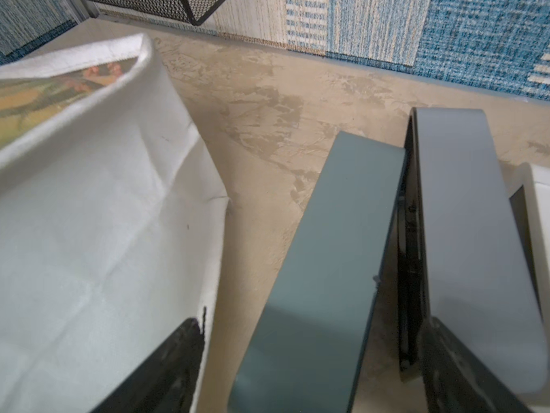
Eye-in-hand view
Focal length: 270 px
Along the approach axis only, how far from the fingertips to the teal block at column 327, row 256?
3.2 cm

Relative to the gripper, how far over to the left or right is the teal block at column 327, row 256?
Right by 0.6 cm

